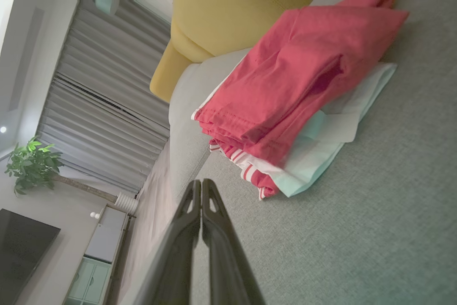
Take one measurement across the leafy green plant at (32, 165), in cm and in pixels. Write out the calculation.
True size: about 65.8 cm
Edges: (28, 141), (37, 186)
Size in the image = sqrt((37 - 28)^2 + (186 - 141)^2) = 46 px
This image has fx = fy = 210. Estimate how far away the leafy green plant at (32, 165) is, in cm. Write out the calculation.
Distance = focal length * true size / size in the image = 210 * 65.8 / 46 = 300.4 cm
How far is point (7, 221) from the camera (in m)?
2.324
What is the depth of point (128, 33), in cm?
305.6
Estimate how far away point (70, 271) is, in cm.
233.8
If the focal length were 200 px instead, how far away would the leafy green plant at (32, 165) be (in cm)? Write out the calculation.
Distance = focal length * true size / size in the image = 200 * 65.8 / 46 = 286.1 cm
